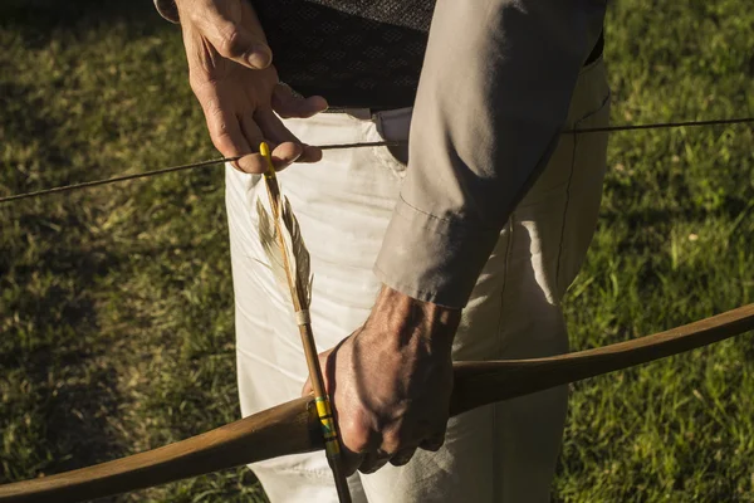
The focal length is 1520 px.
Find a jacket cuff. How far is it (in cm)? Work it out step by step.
Pixel: (432, 255)
Edge pixels: (381, 248), (484, 264)
Size in the image = sqrt((484 - 381)^2 + (264 - 248)^2) = 104 px
Real size: about 8.8 cm
Depth = focal length * real size / size in the image = 1520 * 8.8 / 104 = 128.6 cm
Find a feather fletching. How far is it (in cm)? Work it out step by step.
Pixel: (290, 250)
Edge pixels: (259, 200), (307, 308)
Size in the image = sqrt((307 - 259)^2 + (308 - 200)^2) = 118 px
Real size: about 10.8 cm
Depth = focal length * real size / size in the image = 1520 * 10.8 / 118 = 139.1 cm
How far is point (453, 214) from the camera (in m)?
1.261
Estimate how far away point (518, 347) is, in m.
1.595
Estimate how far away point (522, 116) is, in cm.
125.1
